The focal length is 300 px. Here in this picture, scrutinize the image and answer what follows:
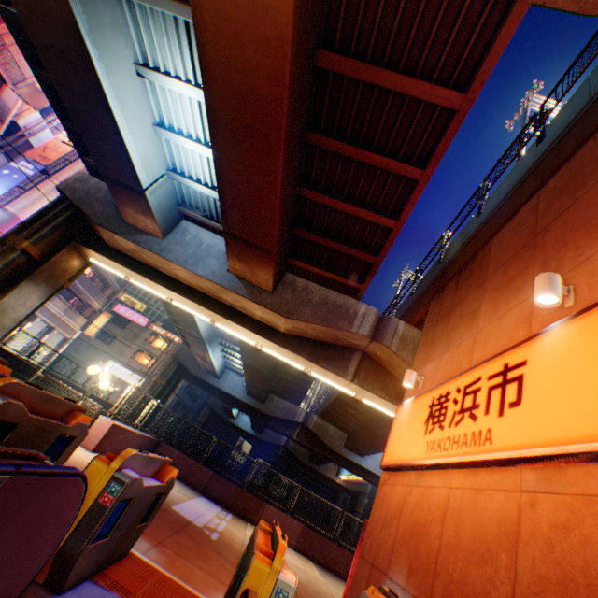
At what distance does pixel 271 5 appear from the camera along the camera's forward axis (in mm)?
5035

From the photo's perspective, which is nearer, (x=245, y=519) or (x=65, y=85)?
(x=65, y=85)

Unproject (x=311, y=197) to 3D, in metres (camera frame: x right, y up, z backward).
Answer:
(0.40, 3.20, -9.43)

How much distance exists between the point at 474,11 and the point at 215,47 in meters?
4.84

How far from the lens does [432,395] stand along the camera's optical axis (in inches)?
248

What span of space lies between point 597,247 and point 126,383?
49005mm

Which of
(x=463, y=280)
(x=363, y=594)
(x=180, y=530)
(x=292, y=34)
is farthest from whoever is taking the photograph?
(x=463, y=280)

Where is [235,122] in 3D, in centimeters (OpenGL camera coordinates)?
(-149, 417, -708)

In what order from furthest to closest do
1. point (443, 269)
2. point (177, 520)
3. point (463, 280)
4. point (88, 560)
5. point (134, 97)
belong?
1. point (443, 269)
2. point (134, 97)
3. point (463, 280)
4. point (177, 520)
5. point (88, 560)

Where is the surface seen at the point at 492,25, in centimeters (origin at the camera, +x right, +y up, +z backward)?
(350, 493, -539)

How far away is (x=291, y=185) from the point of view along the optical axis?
8.74 m

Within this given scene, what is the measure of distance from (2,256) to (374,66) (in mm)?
15665

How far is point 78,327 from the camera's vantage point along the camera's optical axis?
34406 millimetres

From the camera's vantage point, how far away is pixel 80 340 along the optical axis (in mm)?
44344

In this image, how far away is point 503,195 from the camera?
8453 mm

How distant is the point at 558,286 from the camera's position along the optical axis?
396 cm

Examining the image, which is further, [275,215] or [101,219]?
[101,219]

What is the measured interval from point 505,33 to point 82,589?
9.64 m

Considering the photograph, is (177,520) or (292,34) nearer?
(292,34)

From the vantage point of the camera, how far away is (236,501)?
13.1m

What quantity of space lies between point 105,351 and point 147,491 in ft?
159

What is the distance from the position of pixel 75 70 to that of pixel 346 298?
11.1 m

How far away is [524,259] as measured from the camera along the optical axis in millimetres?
5652
